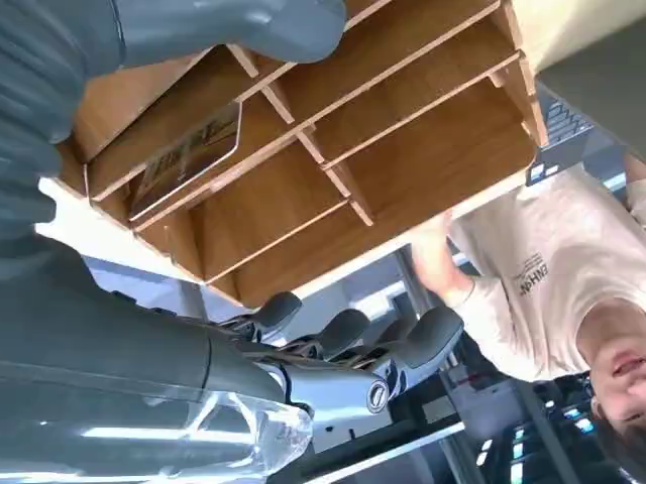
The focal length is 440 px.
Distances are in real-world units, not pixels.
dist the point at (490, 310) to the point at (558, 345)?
approximately 5.2 inches

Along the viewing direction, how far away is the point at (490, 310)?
approximately 31.2 inches

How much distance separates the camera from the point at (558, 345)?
approximately 29.8 inches

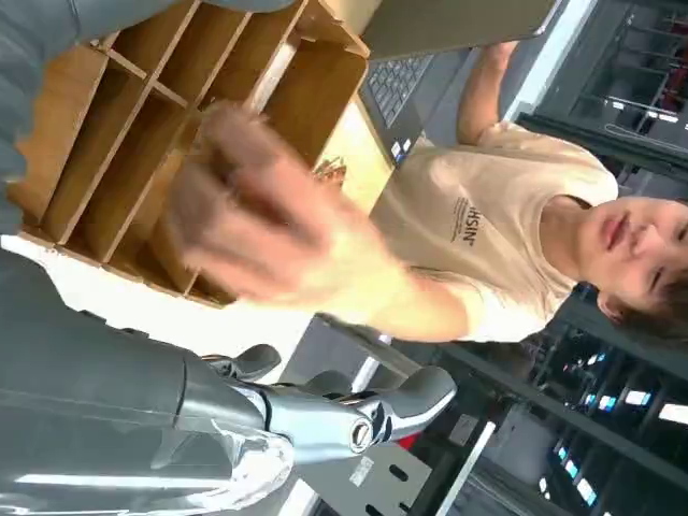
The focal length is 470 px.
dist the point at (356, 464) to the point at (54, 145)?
approximately 38.7 inches

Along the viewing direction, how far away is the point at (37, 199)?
approximately 9.5 inches

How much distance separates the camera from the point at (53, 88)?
approximately 9.0 inches

